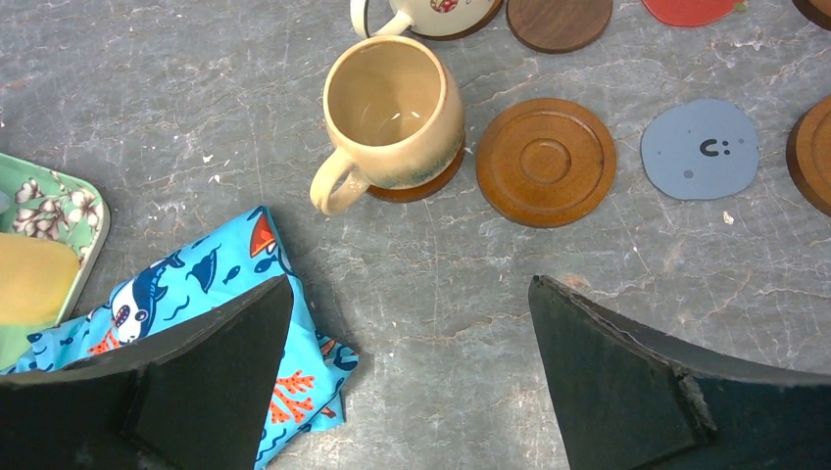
<question>To keep a napkin apart from the ringed brown coaster at 546,162, which side of the photo, right or left, should it be placed on?</question>
<answer>left</answer>
<question>Pulling the ringed brown coaster at 546,162 toward the side edge of the photo it's closest to: left or right?</question>
<answer>right</answer>
